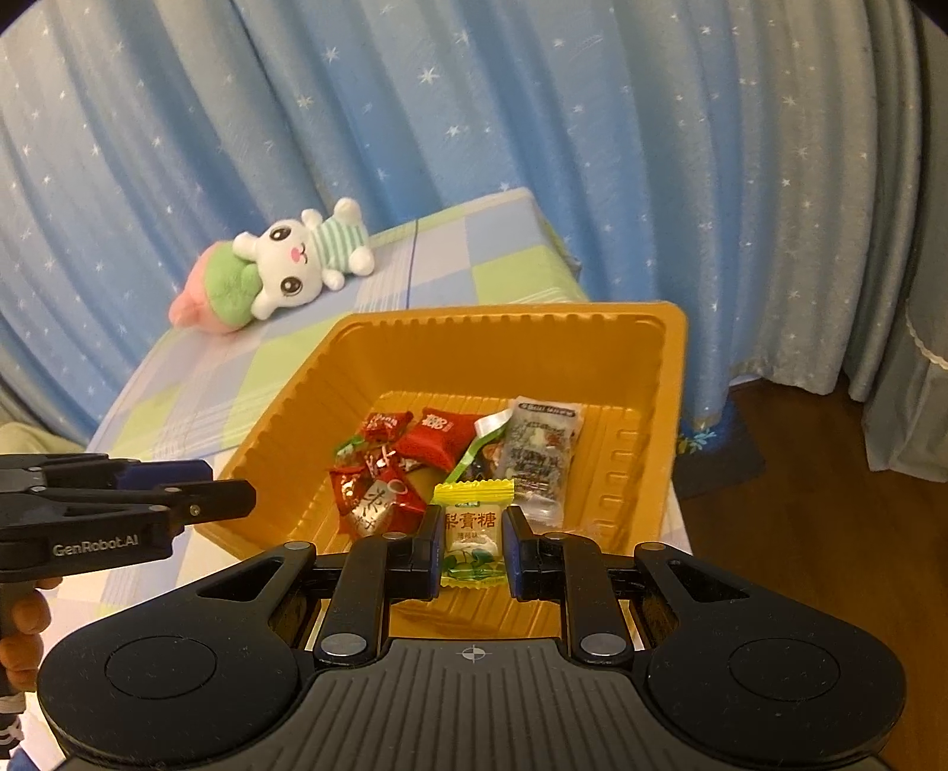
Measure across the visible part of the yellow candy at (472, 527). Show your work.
Actual size ≈ 3.4 cm
Opposite edges: (472, 481), (472, 587)
Size in pixels = 587 − 481 = 106 px
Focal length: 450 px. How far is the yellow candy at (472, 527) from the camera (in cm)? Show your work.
Distance = focal length × actual size / size in pixels = 450 × 3.4 / 106 = 14.4 cm
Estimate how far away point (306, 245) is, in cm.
53.1
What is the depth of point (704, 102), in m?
0.51
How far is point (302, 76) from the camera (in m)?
0.52
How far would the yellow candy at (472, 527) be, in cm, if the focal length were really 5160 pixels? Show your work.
Distance = focal length × actual size / size in pixels = 5160 × 3.4 / 106 = 165.5 cm
